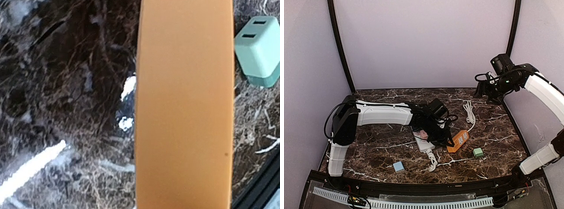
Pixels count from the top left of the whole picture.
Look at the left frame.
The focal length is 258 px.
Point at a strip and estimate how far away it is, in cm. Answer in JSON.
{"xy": [184, 86], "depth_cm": 8.1}
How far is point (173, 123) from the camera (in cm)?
8.0
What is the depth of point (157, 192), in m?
0.078
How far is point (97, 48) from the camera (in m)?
0.129
